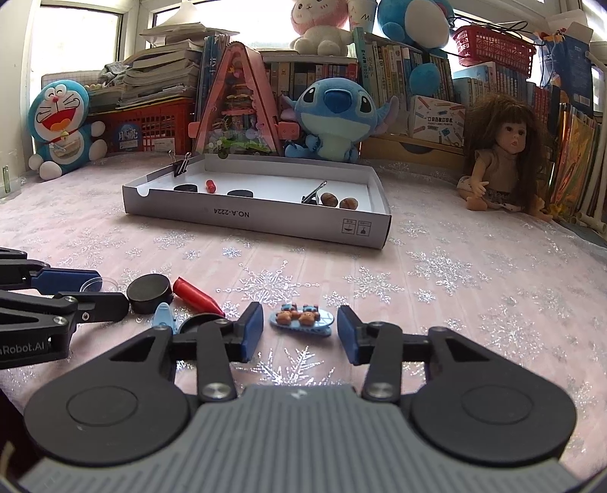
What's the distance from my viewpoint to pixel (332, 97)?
About 16.5 inches

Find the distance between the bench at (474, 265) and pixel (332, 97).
About 13.2 inches

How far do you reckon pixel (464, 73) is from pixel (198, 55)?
About 25.0 inches

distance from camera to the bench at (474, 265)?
About 9.7 inches

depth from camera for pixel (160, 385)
About 2.1 inches

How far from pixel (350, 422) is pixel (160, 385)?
About 1.7 inches

